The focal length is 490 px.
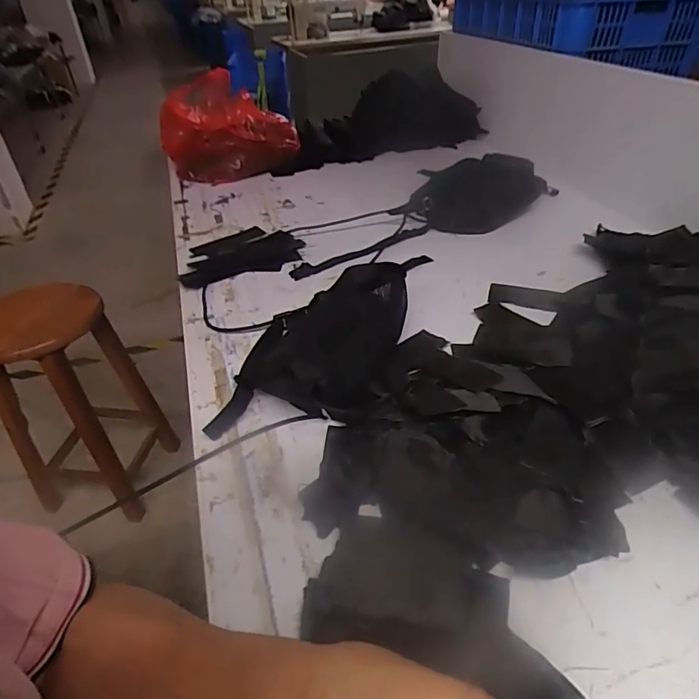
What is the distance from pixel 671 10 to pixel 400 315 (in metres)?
1.091

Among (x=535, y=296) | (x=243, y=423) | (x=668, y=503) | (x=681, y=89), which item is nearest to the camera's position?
(x=668, y=503)

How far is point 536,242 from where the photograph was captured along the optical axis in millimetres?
914

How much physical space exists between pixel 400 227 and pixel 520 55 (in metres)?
0.668

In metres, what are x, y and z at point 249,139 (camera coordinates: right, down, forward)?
(-0.255, -0.536, 1.255)

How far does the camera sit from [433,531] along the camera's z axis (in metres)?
0.454

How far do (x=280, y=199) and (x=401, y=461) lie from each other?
33.08 inches

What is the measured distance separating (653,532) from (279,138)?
1.240 metres

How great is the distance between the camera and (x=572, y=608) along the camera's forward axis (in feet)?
1.318

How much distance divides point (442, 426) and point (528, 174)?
2.344 ft

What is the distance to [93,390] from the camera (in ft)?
4.731

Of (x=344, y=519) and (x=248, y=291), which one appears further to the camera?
(x=248, y=291)

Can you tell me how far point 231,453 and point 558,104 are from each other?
1.266 metres

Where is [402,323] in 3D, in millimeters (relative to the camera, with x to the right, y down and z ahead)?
(75, -37, 706)

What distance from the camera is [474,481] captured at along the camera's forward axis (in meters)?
0.468

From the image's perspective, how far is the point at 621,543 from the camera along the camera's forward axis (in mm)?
438

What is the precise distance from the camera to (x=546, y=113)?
53.07 inches

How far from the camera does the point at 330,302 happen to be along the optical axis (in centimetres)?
74.1

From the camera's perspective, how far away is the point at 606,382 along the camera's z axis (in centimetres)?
55.2

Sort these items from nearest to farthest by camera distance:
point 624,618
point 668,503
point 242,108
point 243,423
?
point 624,618 → point 668,503 → point 243,423 → point 242,108

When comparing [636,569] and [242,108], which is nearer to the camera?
[636,569]

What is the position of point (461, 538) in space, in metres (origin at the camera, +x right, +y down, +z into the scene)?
(0.102, 0.171, 0.447)

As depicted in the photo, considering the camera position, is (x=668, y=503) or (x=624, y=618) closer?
(x=624, y=618)
